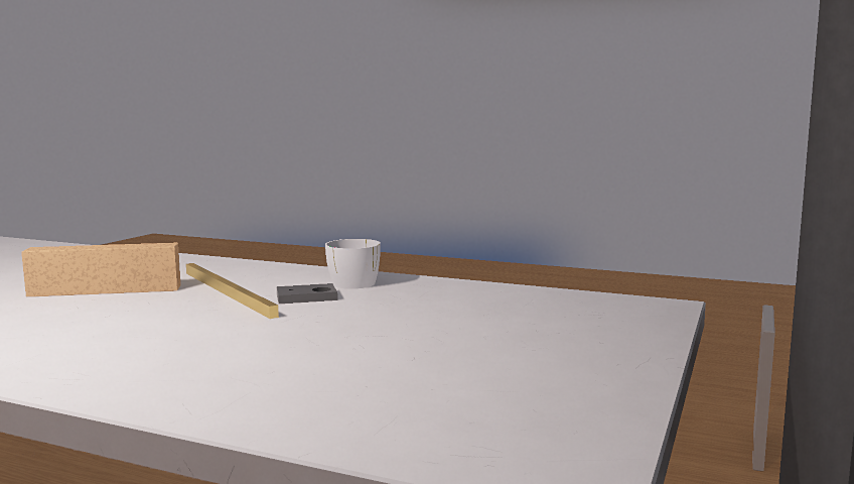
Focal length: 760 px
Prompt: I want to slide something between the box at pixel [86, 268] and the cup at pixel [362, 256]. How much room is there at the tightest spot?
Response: 17.6 centimetres

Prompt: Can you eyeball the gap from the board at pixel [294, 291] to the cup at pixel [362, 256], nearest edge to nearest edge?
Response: 1.4 centimetres

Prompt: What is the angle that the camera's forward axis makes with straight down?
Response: 80 deg

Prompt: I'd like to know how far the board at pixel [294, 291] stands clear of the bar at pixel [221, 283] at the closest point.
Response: 2.3 centimetres

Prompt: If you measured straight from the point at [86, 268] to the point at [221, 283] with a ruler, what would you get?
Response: 15.5 centimetres

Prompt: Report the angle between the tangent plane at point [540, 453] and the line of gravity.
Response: 90 deg

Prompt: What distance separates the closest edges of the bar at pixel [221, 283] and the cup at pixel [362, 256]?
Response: 10.8 centimetres

